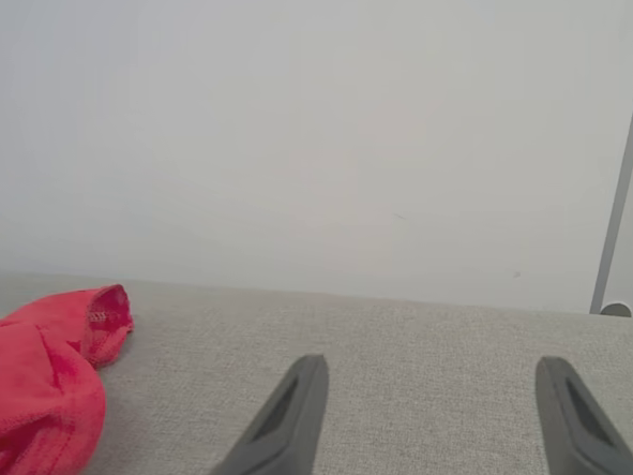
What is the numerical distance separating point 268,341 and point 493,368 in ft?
0.517

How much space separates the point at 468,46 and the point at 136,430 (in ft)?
1.568

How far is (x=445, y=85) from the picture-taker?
58.0 centimetres

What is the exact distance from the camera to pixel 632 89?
20.89 inches

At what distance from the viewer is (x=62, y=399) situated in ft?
0.791

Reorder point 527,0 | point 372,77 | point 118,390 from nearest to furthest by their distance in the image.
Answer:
point 118,390, point 527,0, point 372,77

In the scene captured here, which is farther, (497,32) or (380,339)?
(497,32)

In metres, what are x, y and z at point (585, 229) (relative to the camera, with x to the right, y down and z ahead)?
(0.316, -0.014, 0.587)

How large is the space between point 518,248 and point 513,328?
24.5 centimetres

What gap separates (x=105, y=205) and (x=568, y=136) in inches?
22.12

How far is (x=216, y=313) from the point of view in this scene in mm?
432

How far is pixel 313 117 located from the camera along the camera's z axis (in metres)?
0.628

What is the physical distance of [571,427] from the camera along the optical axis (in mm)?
76

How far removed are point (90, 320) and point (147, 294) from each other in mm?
116

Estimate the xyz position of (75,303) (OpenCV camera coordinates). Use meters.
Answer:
(-0.150, 0.044, 0.367)

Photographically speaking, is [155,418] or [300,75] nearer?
[155,418]

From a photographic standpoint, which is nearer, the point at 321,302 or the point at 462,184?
the point at 321,302

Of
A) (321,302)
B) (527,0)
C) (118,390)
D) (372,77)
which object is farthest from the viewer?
(372,77)

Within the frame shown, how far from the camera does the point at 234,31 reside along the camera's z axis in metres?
0.619

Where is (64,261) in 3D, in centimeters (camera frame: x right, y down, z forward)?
(-32.5, 3.5, 77.3)

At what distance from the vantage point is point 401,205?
63.4 cm

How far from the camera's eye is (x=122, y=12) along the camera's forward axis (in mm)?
642

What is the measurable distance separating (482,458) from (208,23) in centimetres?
53.6
